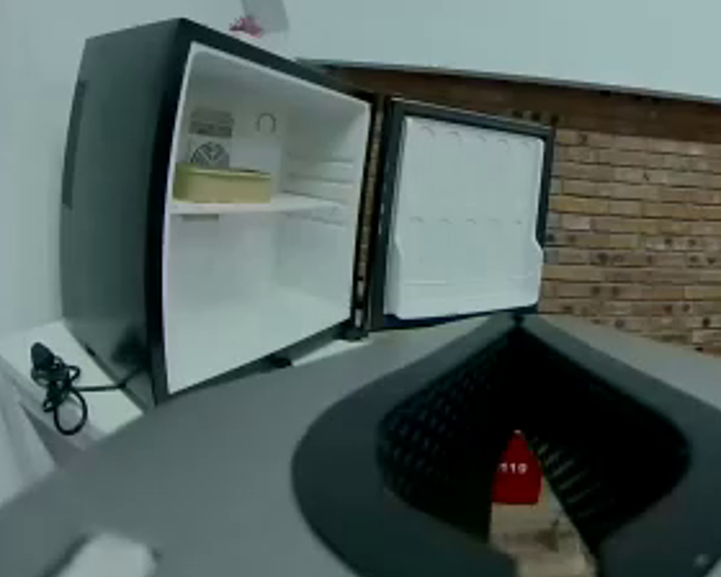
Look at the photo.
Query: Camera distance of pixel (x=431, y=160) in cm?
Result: 72.2 centimeters.
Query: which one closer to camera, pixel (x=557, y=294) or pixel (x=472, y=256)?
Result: Pixel (x=472, y=256).
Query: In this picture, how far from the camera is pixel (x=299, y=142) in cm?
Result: 79.1 centimeters.
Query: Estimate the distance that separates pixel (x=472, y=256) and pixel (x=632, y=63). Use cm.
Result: 81.9 centimeters.
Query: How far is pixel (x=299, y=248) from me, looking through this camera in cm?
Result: 84.2 centimeters.
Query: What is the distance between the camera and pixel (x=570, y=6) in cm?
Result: 84.2 centimeters.
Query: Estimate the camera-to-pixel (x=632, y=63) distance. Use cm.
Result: 82.8 centimeters.
